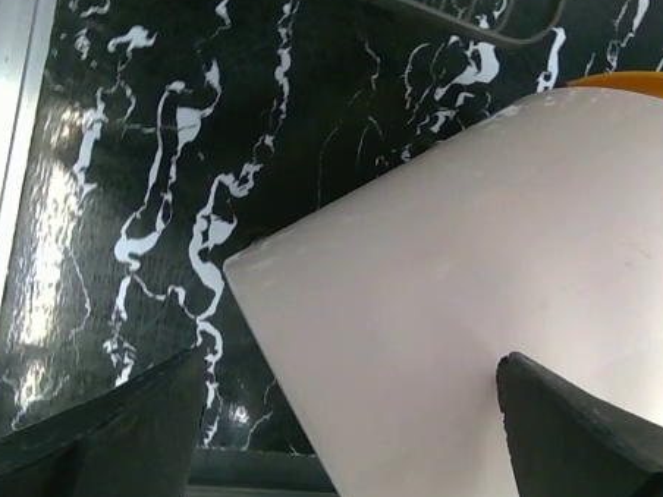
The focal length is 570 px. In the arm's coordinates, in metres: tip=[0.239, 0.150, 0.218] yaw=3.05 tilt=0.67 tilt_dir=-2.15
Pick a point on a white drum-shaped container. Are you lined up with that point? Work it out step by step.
White drum-shaped container: pixel (591, 232)
Going straight down, the gripper lands at: (337, 348)
Error right in the image: about 0.070 m
Error up in the image: about 0.032 m
Image right, in the arm's axes = (cos(yaw), sin(yaw)) = (cos(3.05), sin(3.05)) = (-0.996, 0.091)
Image up, in the arm's axes = (-sin(yaw), cos(yaw)) = (-0.091, -0.996)
Move = error right * image right + error up * image up = 0.070 * (-0.996, 0.091) + 0.032 * (-0.091, -0.996) = (-0.073, -0.026) m
Goal = tip + move = (0.239, 0.150) + (-0.073, -0.026) = (0.166, 0.124) m
Distance to move = sqrt((-0.073)^2 + (-0.026)^2) = 0.077 m
Lined up (within 0.02 m)? 0.077 >= 0.02, so no
